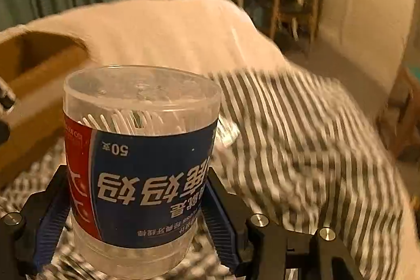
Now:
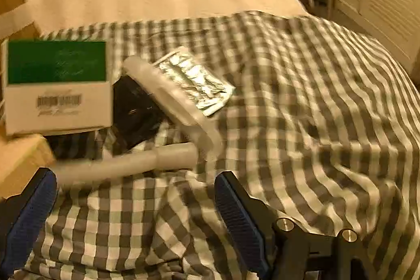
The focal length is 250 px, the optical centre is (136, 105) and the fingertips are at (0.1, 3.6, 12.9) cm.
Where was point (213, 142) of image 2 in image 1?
[230, 159]
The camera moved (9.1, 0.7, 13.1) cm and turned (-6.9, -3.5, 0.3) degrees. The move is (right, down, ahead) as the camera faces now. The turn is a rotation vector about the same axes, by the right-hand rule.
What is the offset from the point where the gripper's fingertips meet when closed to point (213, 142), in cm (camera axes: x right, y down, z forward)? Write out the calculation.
In image 1: (230, 159)
Lens distortion: too large to triangulate
Estimated depth ~ 20.9 cm
Right of the camera ~ 6.8 cm
Down from the camera ~ 3.2 cm
From the fingertips = (right, down, depth) - fingertips = (6.8, 3.2, 20.9) - (0.1, 3.6, 12.9) = (6.7, -0.4, 8.0) cm
If I closed now, would that point be between the fingertips? no
